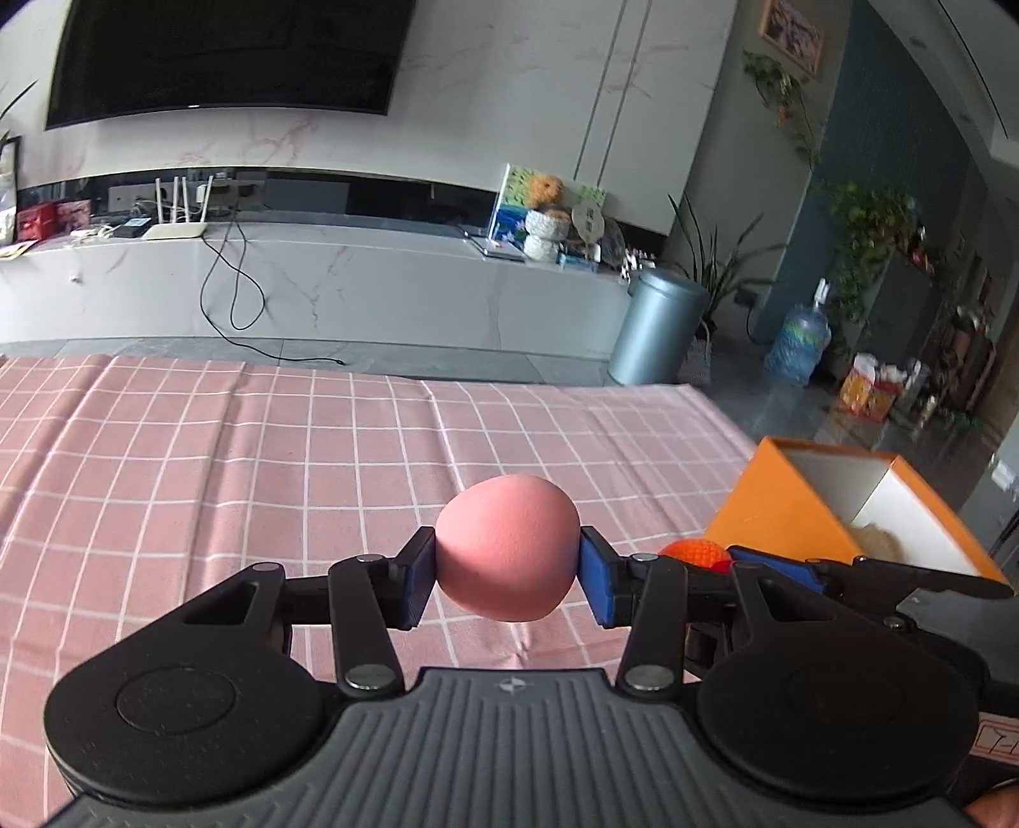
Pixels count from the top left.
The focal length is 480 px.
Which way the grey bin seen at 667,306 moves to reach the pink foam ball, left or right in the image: left.
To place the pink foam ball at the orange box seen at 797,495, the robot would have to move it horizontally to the right in the image.
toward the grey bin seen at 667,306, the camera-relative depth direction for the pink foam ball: farther
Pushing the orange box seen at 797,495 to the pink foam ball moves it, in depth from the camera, closer
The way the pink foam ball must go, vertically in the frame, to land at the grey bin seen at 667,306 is up.
